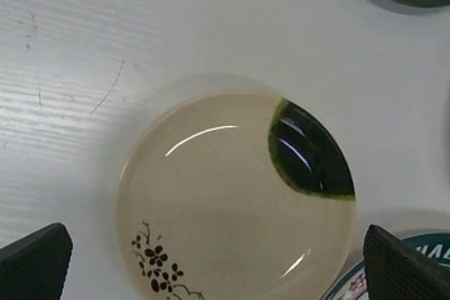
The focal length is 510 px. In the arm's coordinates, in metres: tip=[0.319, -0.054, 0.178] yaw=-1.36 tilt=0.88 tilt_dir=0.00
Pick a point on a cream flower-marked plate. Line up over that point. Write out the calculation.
Cream flower-marked plate: pixel (234, 203)
Going straight down, the gripper lands at: (159, 195)
Error right in the picture ≈ 0.047 m
Error up in the picture ≈ -0.005 m
Picture right, in the arm's axes = (cos(yaw), sin(yaw)) = (cos(-1.36), sin(-1.36)) = (0.209, -0.978)
Picture up, in the arm's axes = (-sin(yaw), cos(yaw)) = (0.978, 0.209)
Move = error right × picture right + error up × picture up = 0.047 × (0.209, -0.978) + (-0.005) × (0.978, 0.209) = (0.005, -0.047) m
Target = tip + move = (0.319, -0.054) + (0.005, -0.047) = (0.324, -0.101) m
Distance to move = √(0.005² + (-0.047)²) = 0.047 m
Already lined up (within 0.02 m)? 0.047 ≥ 0.02, so no
